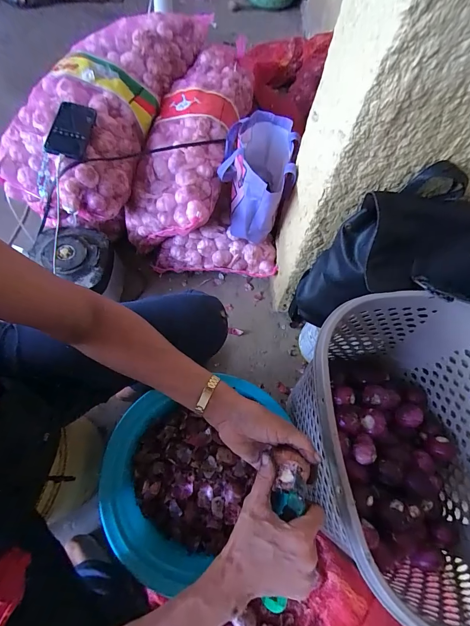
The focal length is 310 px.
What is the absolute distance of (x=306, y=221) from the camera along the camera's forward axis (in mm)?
651

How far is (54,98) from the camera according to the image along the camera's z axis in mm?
784

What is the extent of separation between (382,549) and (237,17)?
251.0 cm

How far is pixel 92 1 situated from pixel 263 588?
2429 mm

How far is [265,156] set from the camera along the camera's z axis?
2.853 ft

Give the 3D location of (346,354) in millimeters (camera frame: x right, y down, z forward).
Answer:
(247, 96, 704)

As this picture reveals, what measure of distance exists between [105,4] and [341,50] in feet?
5.942

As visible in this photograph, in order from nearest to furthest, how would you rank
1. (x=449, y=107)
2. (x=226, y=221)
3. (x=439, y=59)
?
(x=439, y=59) → (x=449, y=107) → (x=226, y=221)

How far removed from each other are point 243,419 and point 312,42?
141.3cm

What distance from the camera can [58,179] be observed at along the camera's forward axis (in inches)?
27.20

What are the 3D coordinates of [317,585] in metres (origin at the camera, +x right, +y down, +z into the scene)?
(0.171, 0.569, 0.630)

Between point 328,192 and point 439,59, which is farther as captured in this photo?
point 328,192

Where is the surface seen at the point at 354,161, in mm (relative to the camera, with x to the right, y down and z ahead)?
(182, -233, 500)

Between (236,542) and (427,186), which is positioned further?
(427,186)

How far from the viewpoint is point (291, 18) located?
181.1 centimetres

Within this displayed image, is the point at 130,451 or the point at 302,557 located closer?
the point at 302,557

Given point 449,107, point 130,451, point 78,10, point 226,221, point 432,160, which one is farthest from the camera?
point 78,10

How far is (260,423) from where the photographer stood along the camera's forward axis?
1.166 feet

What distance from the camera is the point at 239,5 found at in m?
1.828

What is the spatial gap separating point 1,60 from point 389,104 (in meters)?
1.843

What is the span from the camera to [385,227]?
53.1 centimetres

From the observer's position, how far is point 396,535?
499mm

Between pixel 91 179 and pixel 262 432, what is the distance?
2.133ft
